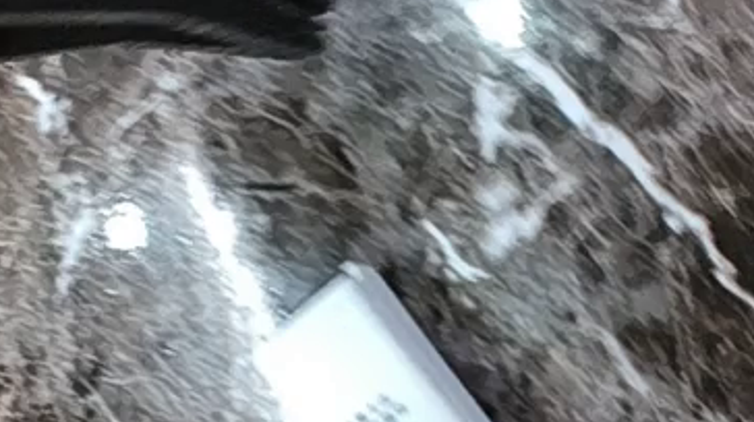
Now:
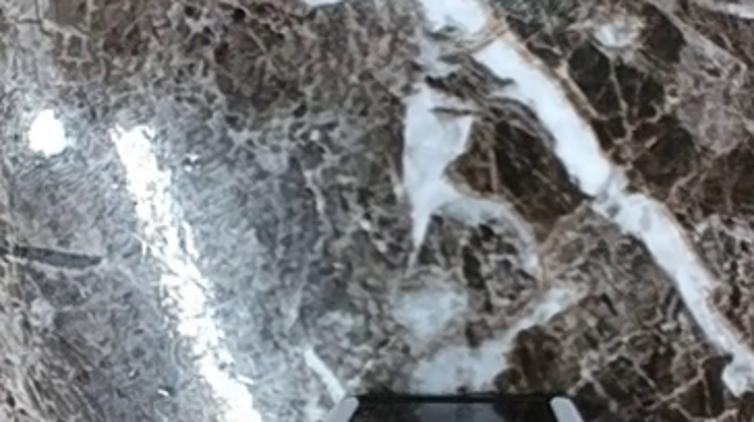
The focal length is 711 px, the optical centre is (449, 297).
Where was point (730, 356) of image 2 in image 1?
[669, 210]
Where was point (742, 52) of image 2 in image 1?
[657, 45]
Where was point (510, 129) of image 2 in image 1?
[533, 97]
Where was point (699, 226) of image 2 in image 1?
[640, 139]
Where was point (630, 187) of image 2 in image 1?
[599, 120]
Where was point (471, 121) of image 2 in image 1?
[512, 95]
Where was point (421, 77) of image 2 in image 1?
[483, 75]
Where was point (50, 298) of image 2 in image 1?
[267, 212]
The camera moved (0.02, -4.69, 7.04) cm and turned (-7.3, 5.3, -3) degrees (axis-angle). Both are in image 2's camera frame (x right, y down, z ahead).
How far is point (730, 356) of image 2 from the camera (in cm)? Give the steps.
Match in image 1: (669, 210)
Lens distortion: too large to triangulate
Depth by eye ≈ 9.1 cm
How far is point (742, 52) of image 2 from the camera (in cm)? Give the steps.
Match in image 1: (657, 45)
Lens distortion: too large to triangulate
Depth by eye ≈ 8.6 cm
